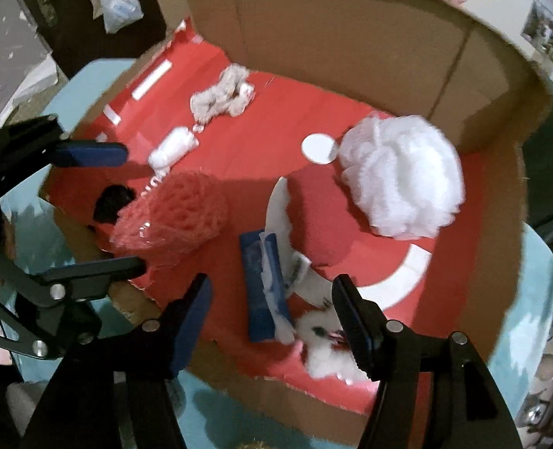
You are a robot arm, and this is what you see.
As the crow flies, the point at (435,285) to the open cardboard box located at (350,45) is 0.21 metres.
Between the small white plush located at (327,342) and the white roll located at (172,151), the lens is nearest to the small white plush.
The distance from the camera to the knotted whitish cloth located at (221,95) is 0.19 metres.
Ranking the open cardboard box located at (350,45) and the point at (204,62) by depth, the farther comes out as the point at (204,62).
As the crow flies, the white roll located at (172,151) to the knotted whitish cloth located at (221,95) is 0.07 metres.
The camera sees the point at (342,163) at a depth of 0.17 metres.
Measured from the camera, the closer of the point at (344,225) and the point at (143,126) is the point at (344,225).
